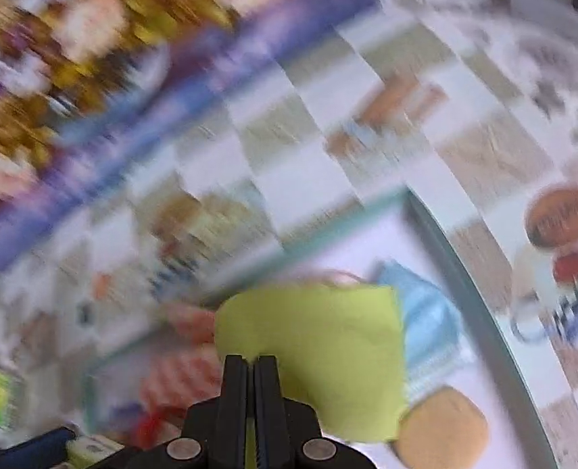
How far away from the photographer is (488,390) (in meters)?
0.199

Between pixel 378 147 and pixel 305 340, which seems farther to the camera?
pixel 378 147

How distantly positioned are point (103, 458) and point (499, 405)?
0.206 m

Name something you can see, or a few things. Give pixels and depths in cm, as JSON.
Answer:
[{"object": "lime green cloth", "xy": [331, 355], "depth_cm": 13.9}, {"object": "blue mask", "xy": [422, 322], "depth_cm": 21.2}, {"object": "tan round puff", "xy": [442, 429], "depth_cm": 18.8}]

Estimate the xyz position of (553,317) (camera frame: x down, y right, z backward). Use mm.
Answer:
(44, 154, -201)

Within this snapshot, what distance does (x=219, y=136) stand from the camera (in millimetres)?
380

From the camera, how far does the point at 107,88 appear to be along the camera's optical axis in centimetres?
36.9

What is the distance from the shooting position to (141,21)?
334 millimetres

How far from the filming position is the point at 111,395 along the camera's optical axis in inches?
12.13

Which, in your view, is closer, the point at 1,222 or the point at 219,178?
the point at 219,178

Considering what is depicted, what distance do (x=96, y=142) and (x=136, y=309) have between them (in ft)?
0.627

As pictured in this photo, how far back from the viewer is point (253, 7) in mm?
346

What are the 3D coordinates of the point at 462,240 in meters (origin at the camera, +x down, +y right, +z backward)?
(0.003, 0.109, -0.245)

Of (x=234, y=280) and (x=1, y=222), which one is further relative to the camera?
(x=1, y=222)

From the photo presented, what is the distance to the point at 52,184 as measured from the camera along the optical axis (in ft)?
1.383

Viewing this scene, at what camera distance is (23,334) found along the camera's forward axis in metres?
0.412

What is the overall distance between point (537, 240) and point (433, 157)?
93 millimetres

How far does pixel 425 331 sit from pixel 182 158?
0.284 m
